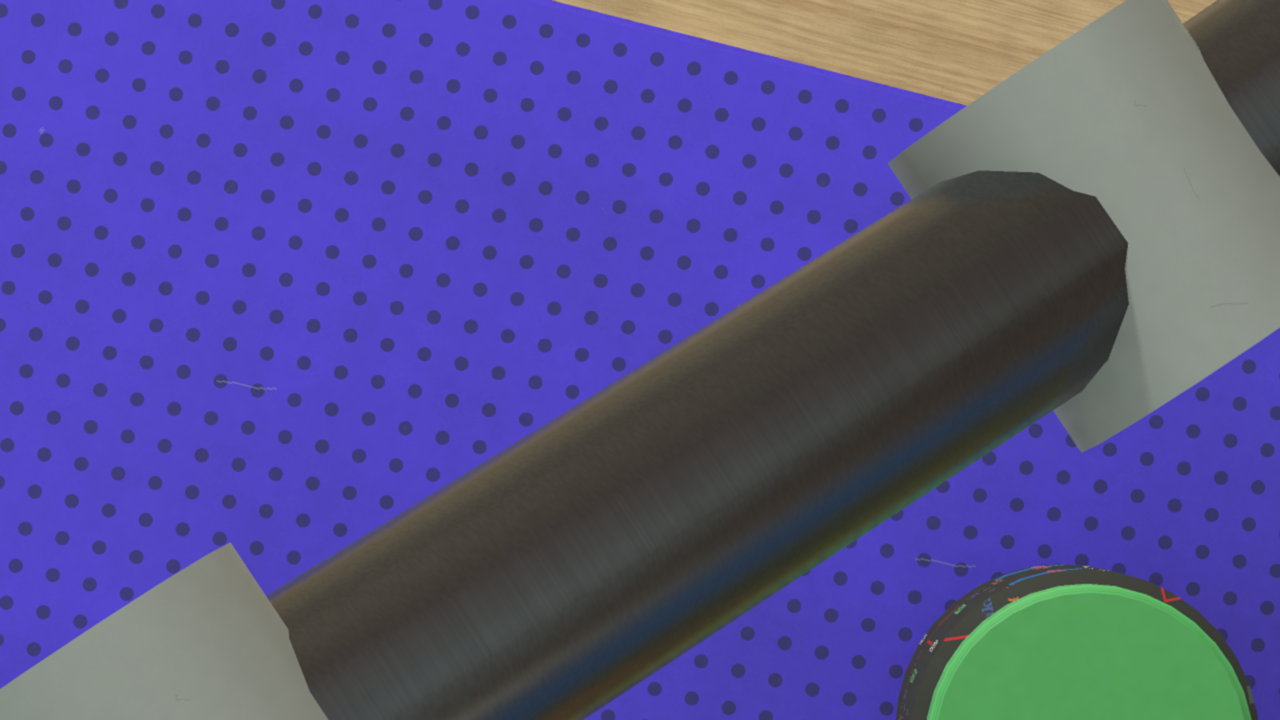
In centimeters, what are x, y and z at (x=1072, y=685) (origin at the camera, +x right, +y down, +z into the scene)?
(10.8, 8.2, 133.3)

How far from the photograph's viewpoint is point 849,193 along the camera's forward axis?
144.4 cm

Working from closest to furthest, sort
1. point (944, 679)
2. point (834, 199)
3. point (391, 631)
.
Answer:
point (391, 631), point (944, 679), point (834, 199)

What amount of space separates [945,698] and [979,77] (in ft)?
3.555

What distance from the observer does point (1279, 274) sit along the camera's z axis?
1.056 m

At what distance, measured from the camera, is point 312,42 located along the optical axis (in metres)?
1.446

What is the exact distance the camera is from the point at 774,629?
1.442m

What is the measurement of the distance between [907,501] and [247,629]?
0.520 feet

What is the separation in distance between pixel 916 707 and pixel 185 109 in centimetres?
26.6

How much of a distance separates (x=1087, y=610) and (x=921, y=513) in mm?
117

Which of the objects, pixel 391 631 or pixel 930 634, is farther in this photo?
pixel 930 634

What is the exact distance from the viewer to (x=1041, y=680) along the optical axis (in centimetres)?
133.3

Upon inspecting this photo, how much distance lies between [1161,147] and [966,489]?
397 millimetres

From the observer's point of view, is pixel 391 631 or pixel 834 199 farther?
pixel 834 199

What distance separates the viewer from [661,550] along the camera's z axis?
0.981 meters

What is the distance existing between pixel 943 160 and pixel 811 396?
7.9cm

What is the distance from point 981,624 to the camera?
4.399 ft

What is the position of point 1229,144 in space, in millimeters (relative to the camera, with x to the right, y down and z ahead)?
(118, -43, 1063)

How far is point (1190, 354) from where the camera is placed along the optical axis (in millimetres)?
1051

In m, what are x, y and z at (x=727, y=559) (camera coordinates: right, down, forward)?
(0.016, 0.037, 0.992)

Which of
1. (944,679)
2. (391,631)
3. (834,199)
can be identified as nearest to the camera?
(391,631)

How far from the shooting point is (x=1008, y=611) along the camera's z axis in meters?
1.335
